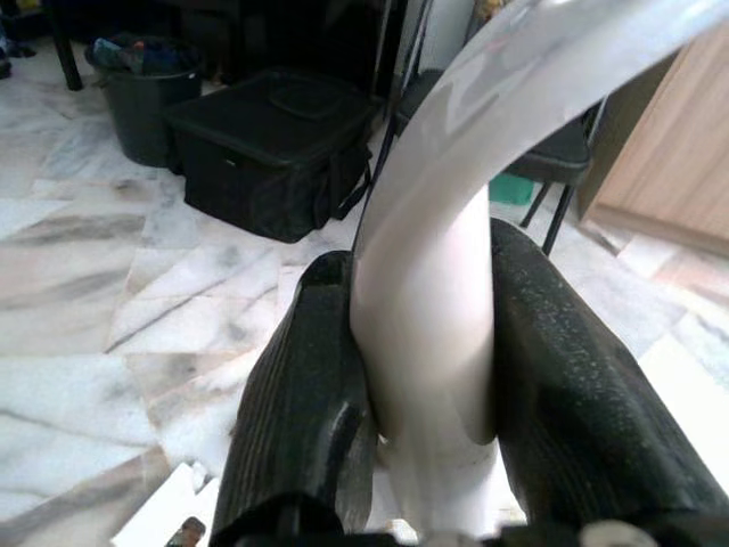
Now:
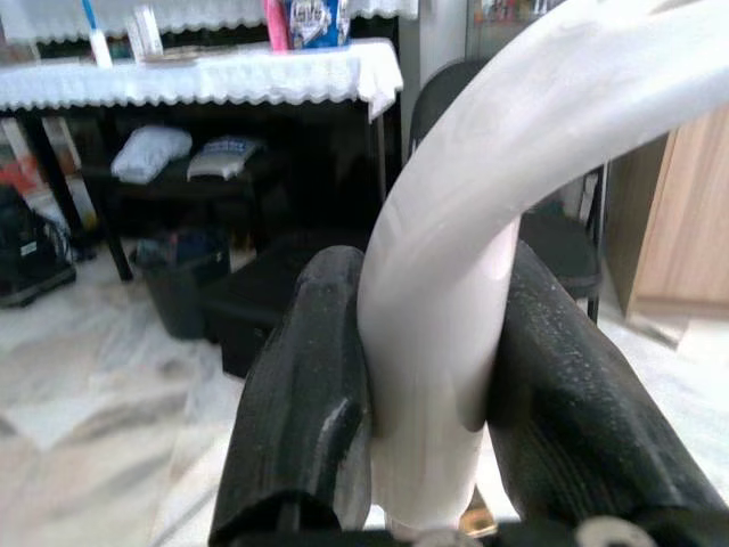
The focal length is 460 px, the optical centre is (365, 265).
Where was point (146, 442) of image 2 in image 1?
[101, 255]
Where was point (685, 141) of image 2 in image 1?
[697, 52]
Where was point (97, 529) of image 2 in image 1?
[51, 325]
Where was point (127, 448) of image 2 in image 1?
[80, 257]
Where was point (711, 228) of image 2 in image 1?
[685, 149]
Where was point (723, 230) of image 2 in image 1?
[695, 153]
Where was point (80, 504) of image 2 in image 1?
[31, 301]
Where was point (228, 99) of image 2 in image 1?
out of view
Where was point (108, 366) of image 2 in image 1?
[56, 175]
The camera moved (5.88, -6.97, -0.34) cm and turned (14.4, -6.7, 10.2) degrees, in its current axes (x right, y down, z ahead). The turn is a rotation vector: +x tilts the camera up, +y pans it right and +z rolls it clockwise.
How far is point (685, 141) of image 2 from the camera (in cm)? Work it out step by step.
In image 1: (697, 52)
Lens distortion: small
Corrected for the turn = (697, 52) rotated by (-14.4, 6.7, -10.2) degrees = (714, 110)
Shift in y = 110 - 141 = -31 px
Pixels from centre = 110 - 265 = -155 px
Depth = (focal length * move down - pixels from centre * move ahead) / shift = (460 * (-6.97) - (-155) * (-0.34)) / (-31) = (-3206.2 - 52.7) / (-31) = -3258.9 / (-31) = 105.1 cm
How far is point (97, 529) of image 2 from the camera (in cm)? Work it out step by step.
In image 1: (51, 325)
Lens distortion: small
Corrected for the turn = (51, 325) rotated by (-14.4, 6.7, -10.2) degrees = (129, 492)
Shift in y = 492 - 529 = -37 px
Pixels from centre = 492 - 265 = 227 px
Depth = (focal length * move down - pixels from centre * move ahead) / shift = (460 * (-6.97) - 227 * (-0.34)) / (-37) = (-3206.2 - (-77.18)) / (-37) = -3129.02 / (-37) = 84.6 cm
